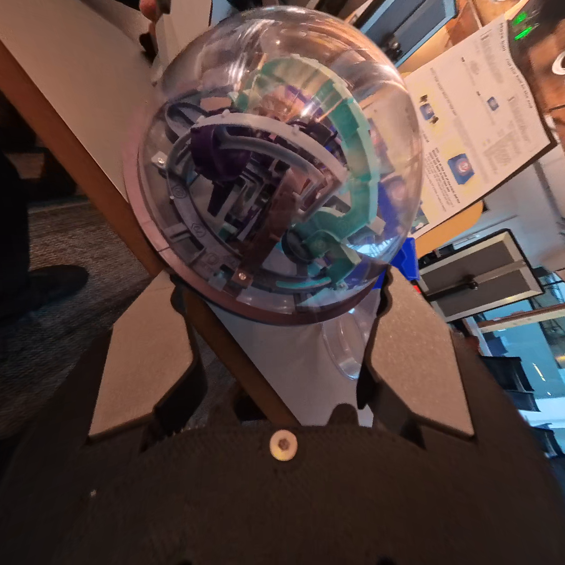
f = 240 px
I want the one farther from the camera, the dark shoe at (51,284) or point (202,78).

dark shoe at (51,284)

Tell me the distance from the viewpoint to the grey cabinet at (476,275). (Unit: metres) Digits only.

0.838

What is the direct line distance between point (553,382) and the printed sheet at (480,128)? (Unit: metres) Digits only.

7.125

